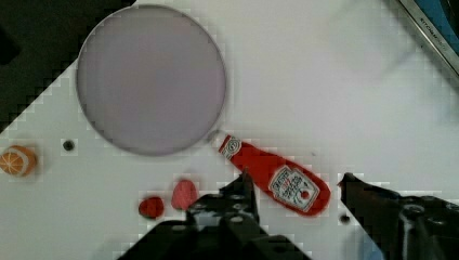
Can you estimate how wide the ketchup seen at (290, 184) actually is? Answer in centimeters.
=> 6 centimeters
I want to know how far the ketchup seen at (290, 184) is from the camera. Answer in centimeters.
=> 51 centimeters
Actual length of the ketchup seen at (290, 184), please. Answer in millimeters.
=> 206 millimeters
